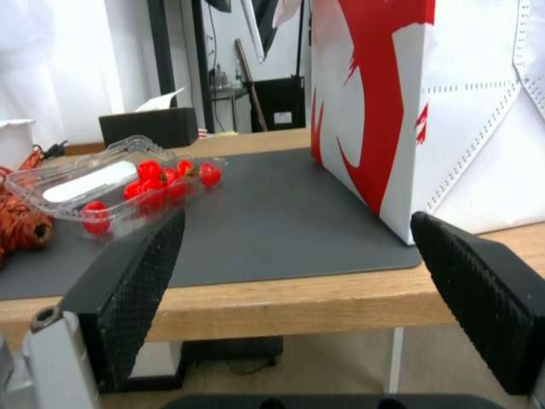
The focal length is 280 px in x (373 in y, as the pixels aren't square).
distance from camera to the spot at (286, 230):
29.1 cm
distance from camera to the spot at (255, 232):
29.3 cm
distance from camera to the spot at (46, 348):
6.2 cm
